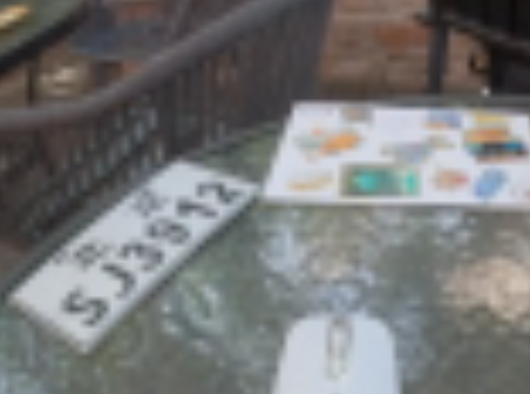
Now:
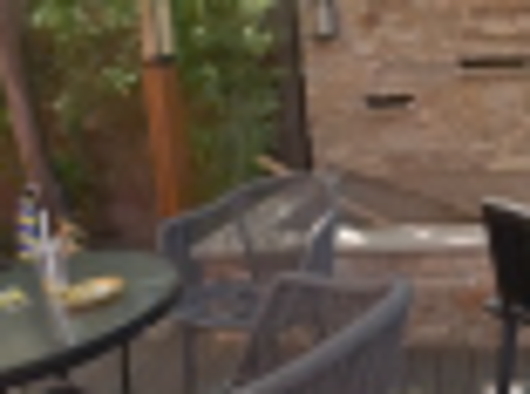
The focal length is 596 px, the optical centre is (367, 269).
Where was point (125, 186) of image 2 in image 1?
out of view
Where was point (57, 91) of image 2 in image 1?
out of view
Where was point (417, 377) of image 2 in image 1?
hidden
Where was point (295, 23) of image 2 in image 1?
out of view
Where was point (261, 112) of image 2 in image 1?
out of view
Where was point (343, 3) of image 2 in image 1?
out of view
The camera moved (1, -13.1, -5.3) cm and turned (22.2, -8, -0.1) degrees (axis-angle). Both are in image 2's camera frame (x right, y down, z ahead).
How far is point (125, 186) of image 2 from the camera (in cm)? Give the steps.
Match in image 1: out of view, so can't triangulate
Estimated depth ≈ 452.9 cm
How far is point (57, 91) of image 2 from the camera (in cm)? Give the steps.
Match in image 1: out of view, so can't triangulate
Estimated depth ≈ 372.9 cm
